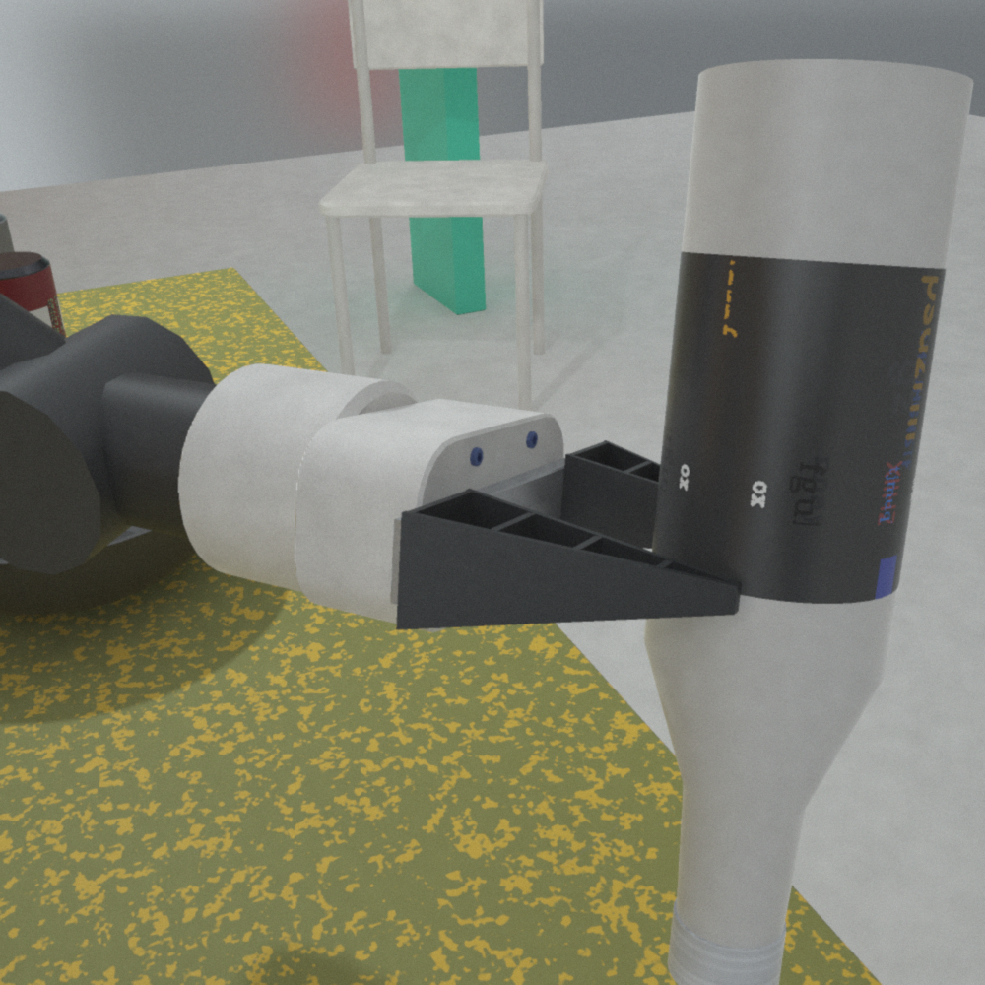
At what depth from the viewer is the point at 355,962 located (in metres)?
0.387

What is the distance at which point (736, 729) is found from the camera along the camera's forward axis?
266 millimetres

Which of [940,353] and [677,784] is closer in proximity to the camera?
[677,784]

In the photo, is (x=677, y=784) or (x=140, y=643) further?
(x=140, y=643)

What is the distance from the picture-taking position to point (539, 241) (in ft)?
8.548

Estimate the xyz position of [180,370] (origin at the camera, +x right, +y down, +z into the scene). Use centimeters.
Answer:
(-10.8, -4.2, 38.7)

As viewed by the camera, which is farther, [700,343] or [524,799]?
[524,799]

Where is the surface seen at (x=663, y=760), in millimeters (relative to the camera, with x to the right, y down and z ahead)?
(72, 113, 473)

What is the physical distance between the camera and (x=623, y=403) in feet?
8.035

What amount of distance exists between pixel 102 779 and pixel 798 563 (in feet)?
1.117

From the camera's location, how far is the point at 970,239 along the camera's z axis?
350.2cm

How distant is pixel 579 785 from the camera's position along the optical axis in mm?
461

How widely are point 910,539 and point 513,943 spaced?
165.3 centimetres

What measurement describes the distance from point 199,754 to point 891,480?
0.341 meters

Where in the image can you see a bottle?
(791, 455)

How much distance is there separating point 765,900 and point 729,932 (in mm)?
13

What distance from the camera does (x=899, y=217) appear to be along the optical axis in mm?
235

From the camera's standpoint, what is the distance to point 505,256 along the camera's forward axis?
352.0cm
